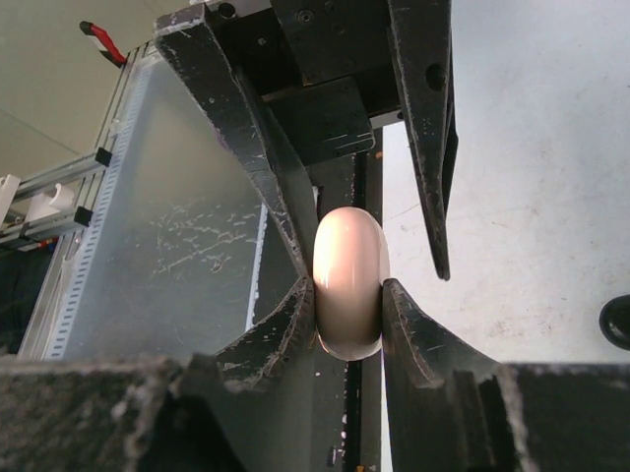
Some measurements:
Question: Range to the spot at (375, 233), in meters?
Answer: 0.145 m.

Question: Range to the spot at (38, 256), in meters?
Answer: 0.830 m.

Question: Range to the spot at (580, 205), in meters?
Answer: 0.342 m.

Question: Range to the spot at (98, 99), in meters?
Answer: 1.113 m.

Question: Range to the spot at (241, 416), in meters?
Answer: 0.049 m.

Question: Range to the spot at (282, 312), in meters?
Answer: 0.111 m.

